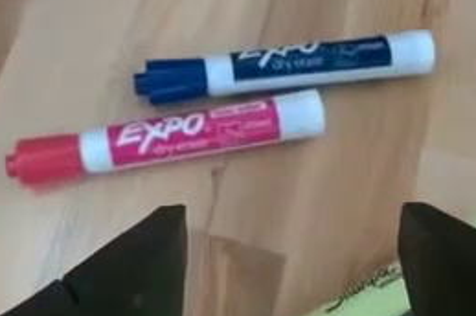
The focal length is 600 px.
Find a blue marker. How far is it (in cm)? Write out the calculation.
Pixel: (397, 54)
Endpoints: (134, 84), (435, 50)
Span in pixels = √((435 − 134)² + (84 − 50)²) = 303 px
Physical span ≈ 12.1 cm
Distance = focal length × physical span ÷ span in pixels = 600 × 12.1 ÷ 303 = 24.0 cm
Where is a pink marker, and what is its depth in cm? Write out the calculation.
Pixel: (280, 118)
Endpoints: (6, 167), (324, 112)
Span in pixels = √((324 − 6)² + (167 − 112)²) = 323 px
Physical span ≈ 12.1 cm
Distance = focal length × physical span ÷ span in pixels = 600 × 12.1 ÷ 323 = 22.5 cm
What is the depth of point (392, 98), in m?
0.252
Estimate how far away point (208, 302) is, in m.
0.223
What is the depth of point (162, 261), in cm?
8.3
